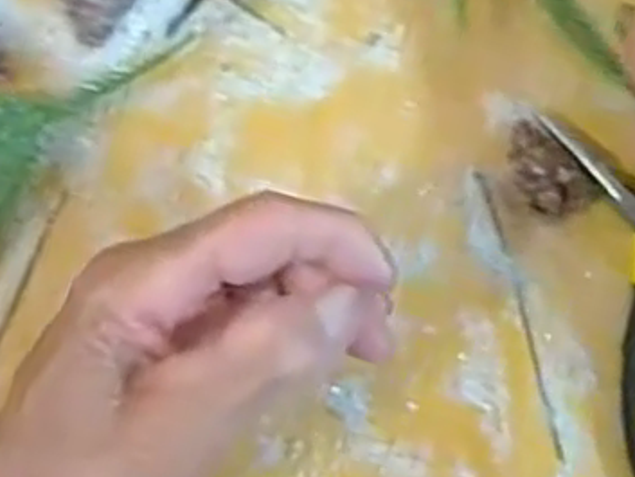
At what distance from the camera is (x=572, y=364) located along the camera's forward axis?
360 mm

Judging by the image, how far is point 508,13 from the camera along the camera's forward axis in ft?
1.251

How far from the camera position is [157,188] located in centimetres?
38.1

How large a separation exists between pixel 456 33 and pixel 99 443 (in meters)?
0.197

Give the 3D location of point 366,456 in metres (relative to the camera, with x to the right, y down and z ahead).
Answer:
(0.016, 0.071, 0.361)

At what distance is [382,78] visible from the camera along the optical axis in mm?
385

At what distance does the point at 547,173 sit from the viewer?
1.150 feet

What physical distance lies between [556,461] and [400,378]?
0.191 ft

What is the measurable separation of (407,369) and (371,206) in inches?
2.26

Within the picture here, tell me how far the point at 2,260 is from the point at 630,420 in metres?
0.214

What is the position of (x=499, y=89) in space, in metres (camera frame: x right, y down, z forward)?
(0.063, -0.052, 0.378)

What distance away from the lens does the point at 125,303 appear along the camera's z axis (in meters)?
0.273

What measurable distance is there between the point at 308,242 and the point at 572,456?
0.414 feet

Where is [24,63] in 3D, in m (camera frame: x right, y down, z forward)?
(-0.100, -0.060, 0.386)

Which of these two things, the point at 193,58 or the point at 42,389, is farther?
the point at 193,58

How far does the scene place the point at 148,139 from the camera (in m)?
0.382

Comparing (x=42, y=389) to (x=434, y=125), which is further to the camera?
(x=434, y=125)

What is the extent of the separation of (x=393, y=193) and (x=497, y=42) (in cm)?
6.5

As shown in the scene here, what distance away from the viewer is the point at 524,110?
1.225 ft

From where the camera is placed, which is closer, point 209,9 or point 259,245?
point 259,245

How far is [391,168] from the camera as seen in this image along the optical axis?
0.379 meters
